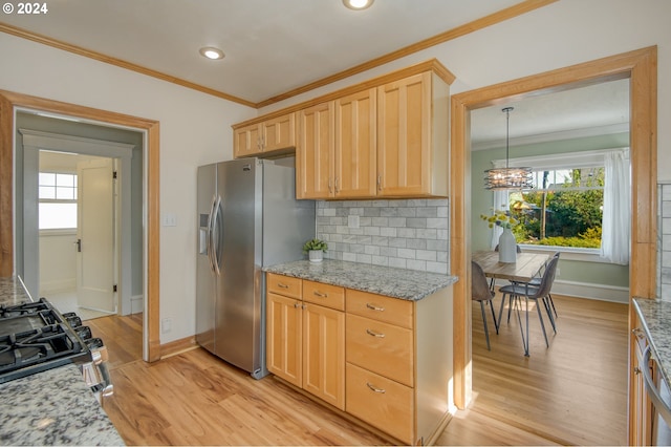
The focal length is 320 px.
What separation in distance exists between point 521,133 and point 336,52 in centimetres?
390

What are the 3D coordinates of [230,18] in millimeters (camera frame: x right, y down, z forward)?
(-662, -1288, 2002)

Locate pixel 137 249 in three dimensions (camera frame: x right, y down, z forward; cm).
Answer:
(-263, 34, 424)

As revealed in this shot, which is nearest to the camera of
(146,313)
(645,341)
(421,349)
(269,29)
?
(645,341)

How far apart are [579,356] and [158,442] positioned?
3402mm

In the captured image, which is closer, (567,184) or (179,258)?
(179,258)

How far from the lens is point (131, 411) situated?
2090mm

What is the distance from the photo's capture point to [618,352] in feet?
9.75

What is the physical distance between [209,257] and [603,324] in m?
4.42

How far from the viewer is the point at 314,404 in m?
2.18

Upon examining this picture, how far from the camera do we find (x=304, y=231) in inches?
113

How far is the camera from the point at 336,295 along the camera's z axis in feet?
6.64

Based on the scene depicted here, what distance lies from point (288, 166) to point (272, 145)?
0.24 meters

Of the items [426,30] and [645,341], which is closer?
[645,341]

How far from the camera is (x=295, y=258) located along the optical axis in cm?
277

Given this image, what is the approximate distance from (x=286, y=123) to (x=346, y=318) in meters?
1.71

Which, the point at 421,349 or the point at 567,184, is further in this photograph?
the point at 567,184

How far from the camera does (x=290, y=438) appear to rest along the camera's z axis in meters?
1.86

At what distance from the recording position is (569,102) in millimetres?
3609

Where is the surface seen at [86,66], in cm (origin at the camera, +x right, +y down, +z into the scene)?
(-188, -118, 241)

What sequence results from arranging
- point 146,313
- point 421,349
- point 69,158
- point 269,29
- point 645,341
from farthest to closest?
point 69,158 → point 146,313 → point 269,29 → point 421,349 → point 645,341

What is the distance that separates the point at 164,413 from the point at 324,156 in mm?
2070

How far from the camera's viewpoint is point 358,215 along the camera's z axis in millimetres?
2686
